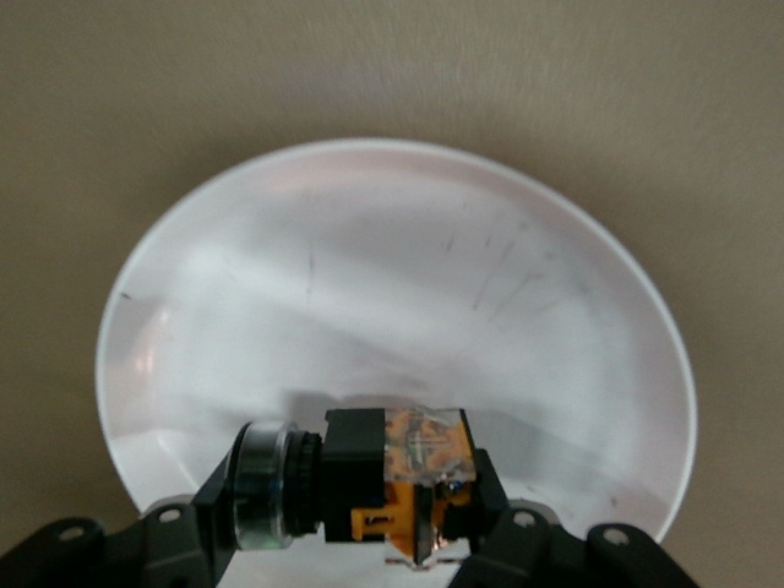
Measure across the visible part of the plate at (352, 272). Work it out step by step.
Actual size ~ 16.7 cm
Edges: (104, 315), (684, 349)
Apparent size = sqrt((684 - 104)**2 + (349 - 315)**2) = 581 px
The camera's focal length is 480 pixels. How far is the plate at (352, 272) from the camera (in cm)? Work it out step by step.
Depth = focal length * actual size / apparent size = 480 * 16.7 / 581 = 13.8 cm
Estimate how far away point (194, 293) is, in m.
0.153
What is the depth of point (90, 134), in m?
0.144
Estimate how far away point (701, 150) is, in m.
0.126
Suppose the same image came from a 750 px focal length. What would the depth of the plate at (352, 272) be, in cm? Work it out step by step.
Depth = focal length * actual size / apparent size = 750 * 16.7 / 581 = 21.6 cm
